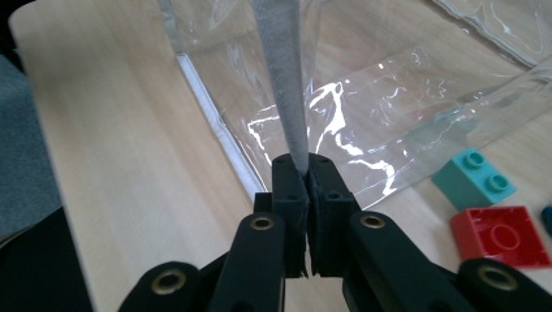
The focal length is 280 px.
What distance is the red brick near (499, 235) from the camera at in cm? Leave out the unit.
16
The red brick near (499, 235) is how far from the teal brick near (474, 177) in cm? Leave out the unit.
4
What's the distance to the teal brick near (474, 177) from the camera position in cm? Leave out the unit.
16
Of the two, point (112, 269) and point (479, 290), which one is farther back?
point (112, 269)
